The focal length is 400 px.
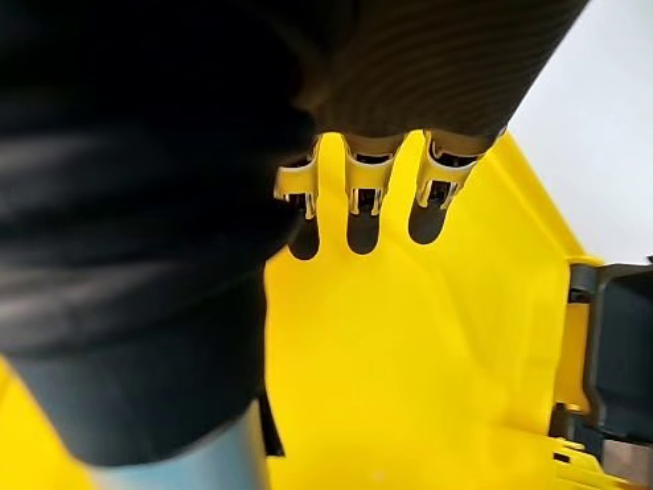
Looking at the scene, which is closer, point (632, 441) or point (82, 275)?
point (82, 275)

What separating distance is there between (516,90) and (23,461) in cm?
25.1

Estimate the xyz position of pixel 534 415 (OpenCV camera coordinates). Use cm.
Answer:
(14.5, 11.9, 26.9)

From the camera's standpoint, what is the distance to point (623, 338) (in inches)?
10.51

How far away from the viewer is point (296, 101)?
0.064 meters

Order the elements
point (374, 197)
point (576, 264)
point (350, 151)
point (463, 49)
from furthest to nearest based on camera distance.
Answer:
point (576, 264) > point (374, 197) > point (350, 151) > point (463, 49)

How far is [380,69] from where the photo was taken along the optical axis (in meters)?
0.071

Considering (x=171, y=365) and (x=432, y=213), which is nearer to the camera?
(x=171, y=365)

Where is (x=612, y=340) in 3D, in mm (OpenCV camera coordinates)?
(196, 65, 265)

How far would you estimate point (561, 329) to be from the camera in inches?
11.33

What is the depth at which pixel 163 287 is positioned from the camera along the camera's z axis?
0.049m

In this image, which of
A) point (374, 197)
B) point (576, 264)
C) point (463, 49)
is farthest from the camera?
point (576, 264)

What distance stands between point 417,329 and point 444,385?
0.044m

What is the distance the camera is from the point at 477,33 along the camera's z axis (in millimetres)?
62

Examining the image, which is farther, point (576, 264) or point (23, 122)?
point (576, 264)

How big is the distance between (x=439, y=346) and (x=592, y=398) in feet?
0.346

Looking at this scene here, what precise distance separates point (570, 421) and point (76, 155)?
1.026ft

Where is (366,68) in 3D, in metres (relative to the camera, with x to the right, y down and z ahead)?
(0.007, -0.030, 0.070)

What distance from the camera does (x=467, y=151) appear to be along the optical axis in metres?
0.110

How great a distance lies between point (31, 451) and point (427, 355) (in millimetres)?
222

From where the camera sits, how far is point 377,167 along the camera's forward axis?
0.434 feet

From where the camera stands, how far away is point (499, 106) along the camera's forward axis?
0.083 meters
